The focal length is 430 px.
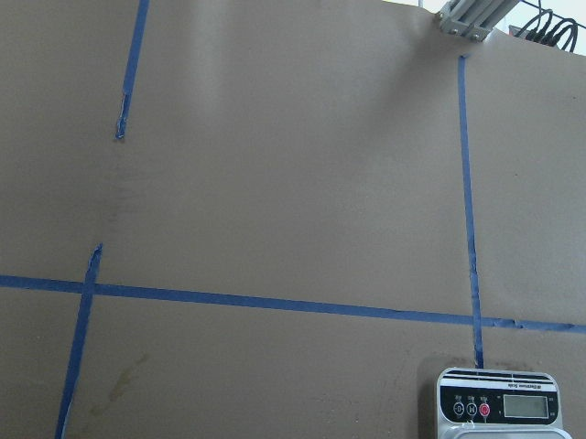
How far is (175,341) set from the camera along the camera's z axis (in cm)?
38.7

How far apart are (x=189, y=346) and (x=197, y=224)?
0.115 m

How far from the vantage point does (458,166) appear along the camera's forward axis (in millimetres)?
518

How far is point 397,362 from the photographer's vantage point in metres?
0.436

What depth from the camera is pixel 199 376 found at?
38.5cm

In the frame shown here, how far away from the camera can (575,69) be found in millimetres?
615

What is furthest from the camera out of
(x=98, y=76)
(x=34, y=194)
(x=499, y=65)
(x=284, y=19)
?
(x=499, y=65)

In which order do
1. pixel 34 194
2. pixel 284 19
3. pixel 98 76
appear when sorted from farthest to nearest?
pixel 284 19 > pixel 98 76 > pixel 34 194

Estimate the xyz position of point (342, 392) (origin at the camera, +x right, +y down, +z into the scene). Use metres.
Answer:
(0.048, 0.166, 0.414)

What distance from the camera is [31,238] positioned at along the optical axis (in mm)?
379

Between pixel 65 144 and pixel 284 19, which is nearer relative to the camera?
pixel 65 144

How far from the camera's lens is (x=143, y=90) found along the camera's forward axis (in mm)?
440

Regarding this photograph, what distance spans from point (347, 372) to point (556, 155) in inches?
15.98

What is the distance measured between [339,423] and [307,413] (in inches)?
1.31

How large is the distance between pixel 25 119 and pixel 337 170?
1.033 feet

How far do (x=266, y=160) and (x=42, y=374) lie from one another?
11.18 inches

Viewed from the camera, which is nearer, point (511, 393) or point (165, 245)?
point (165, 245)

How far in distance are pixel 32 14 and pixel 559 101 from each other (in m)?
0.658

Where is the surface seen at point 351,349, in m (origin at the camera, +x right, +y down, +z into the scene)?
(0.058, 0.128, 0.427)

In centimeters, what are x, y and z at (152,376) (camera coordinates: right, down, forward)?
(-12.4, 13.6, 37.6)

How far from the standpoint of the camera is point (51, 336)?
364 mm

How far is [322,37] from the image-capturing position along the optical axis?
515 mm

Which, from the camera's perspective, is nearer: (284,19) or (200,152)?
(200,152)
